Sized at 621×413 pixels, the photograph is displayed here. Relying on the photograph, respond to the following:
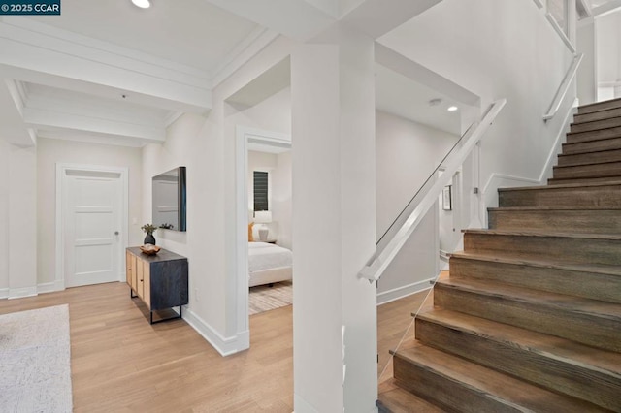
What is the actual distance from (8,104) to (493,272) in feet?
14.7

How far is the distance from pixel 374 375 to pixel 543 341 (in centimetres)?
88

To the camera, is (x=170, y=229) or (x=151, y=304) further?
(x=170, y=229)

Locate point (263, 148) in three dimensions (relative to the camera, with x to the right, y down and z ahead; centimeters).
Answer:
(-105, -129, 659)

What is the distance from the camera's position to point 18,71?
2.06 m

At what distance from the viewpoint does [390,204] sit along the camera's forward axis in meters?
2.93

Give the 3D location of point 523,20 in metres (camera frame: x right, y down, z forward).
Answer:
(2.44, -2.12, 3.38)

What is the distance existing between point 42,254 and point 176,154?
317 cm

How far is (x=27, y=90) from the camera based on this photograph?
3.21 metres

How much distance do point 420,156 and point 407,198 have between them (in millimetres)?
1738

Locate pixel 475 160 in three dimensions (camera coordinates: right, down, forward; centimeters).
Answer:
(147, -41, 262)

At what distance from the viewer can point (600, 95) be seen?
5.95 m

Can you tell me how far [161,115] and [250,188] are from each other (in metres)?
2.97

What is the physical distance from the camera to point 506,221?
248 cm

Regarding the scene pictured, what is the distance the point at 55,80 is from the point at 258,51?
5.06 ft

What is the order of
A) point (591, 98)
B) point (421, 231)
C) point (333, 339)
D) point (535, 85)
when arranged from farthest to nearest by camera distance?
1. point (591, 98)
2. point (535, 85)
3. point (421, 231)
4. point (333, 339)

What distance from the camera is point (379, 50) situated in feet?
5.97

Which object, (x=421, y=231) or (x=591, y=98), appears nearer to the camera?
(x=421, y=231)

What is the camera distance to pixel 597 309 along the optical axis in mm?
1471

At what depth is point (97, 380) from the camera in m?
2.32

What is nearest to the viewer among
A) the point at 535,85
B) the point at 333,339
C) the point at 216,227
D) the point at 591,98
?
the point at 333,339

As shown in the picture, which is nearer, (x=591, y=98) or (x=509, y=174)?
(x=509, y=174)

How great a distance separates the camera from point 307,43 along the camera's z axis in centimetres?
167
